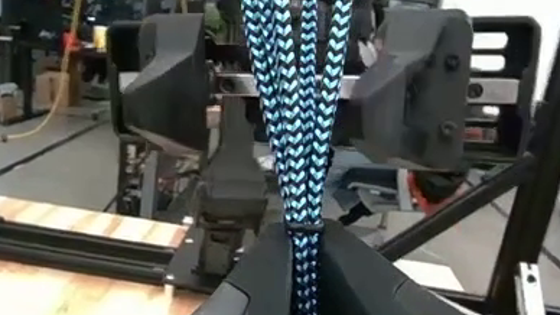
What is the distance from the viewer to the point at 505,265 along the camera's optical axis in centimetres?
58.1

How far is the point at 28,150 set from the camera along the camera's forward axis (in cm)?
342.7

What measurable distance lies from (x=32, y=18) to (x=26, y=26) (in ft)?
0.298

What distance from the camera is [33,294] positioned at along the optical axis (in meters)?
0.529

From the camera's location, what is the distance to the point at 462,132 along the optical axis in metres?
0.172

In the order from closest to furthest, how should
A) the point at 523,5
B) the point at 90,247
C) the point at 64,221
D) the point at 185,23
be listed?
the point at 185,23, the point at 90,247, the point at 64,221, the point at 523,5

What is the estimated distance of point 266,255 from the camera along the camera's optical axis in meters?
0.085

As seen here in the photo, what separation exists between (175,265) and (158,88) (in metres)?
0.480

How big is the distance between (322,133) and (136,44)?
14.8 cm

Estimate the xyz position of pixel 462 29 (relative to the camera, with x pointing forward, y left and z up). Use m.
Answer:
(0.168, -0.064, 0.045)

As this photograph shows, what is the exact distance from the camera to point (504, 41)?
19.3cm

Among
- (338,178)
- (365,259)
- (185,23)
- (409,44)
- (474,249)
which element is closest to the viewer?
(365,259)

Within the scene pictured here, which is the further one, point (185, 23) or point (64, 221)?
point (64, 221)

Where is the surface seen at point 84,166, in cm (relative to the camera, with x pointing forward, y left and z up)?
(328.8, 141.1, -6.7)

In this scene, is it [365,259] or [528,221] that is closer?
[365,259]

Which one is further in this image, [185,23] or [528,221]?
[528,221]

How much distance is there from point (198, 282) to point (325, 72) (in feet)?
1.718

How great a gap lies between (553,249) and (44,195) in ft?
10.655

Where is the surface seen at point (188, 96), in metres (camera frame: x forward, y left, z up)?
(0.162, 0.032, 0.021)

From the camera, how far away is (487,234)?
315.5 cm

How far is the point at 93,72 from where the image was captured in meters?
4.426

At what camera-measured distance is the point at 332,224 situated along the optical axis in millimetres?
102

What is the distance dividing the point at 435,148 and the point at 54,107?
4.706 metres
